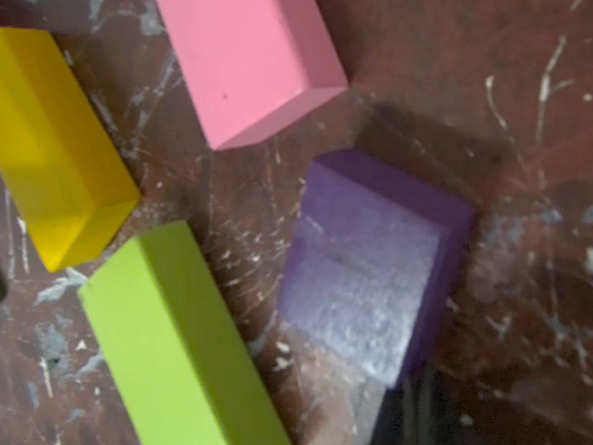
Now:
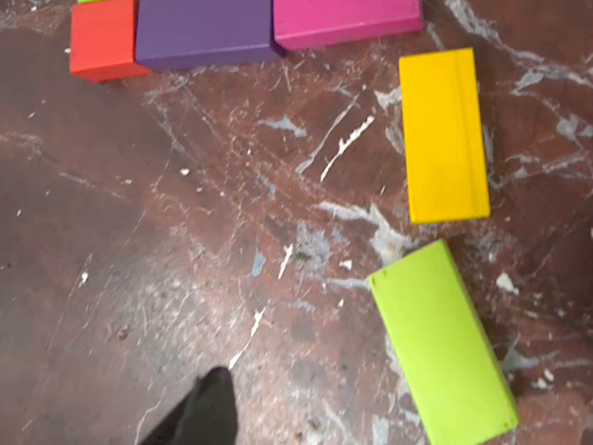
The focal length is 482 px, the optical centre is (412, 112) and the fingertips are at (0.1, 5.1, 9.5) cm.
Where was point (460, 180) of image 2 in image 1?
[53, 187]
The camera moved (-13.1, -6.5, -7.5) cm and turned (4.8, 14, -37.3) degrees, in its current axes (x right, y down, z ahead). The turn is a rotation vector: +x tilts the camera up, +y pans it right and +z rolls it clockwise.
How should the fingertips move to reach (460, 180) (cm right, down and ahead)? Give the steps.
Match in image 1: (53, 187)
Lens distortion: small
Without the rotation = (53, 187) rotated by (-4.8, -14, 37.3) degrees = (-142, -87)
Disparity in x = -142 - 460 = -602 px
Pixels from centre = -142 - 412 = -554 px
Depth = (focal length * move right - pixels from centre * move ahead) / disparity = (482 * (-13.1) - (-554) * (-7.5)) / (-602) = (-6314.2 - 4155) / (-602) = -10469.2 / (-602) = 17.4 cm
Right of the camera ~ 1.7 cm
Down from the camera ~ 2.3 cm
Offset = (right, down, depth) - fingertips = (1.7, 2.3, 17.4) - (0.1, 5.1, 9.5) = (1.6, -2.8, 7.9) cm
Between the fingers? no
